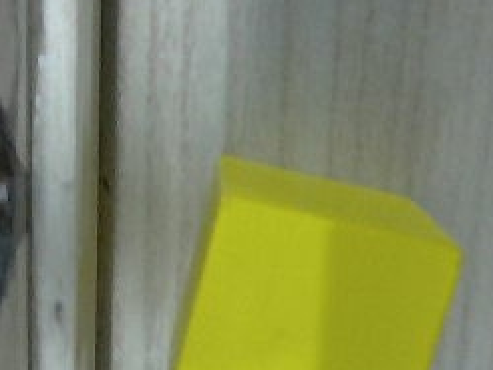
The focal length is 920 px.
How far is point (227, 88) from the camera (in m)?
0.216
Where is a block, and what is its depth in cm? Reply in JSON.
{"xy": [325, 279], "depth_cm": 17.7}
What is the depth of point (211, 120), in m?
0.217
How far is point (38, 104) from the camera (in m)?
0.175
